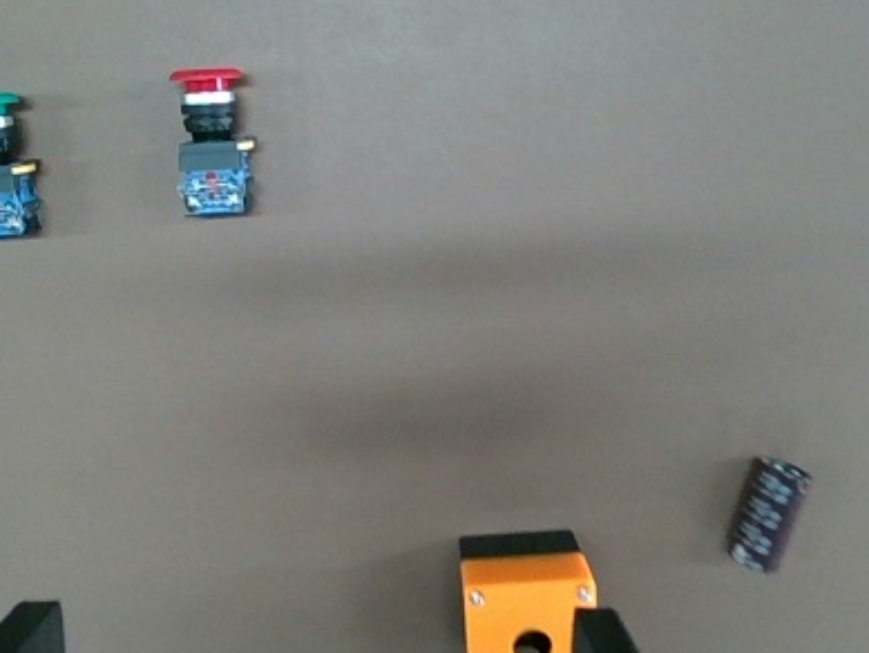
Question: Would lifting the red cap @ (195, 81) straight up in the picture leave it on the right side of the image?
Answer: no

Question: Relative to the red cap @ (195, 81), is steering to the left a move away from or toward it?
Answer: toward

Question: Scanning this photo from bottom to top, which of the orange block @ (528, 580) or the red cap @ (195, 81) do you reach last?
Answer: the red cap

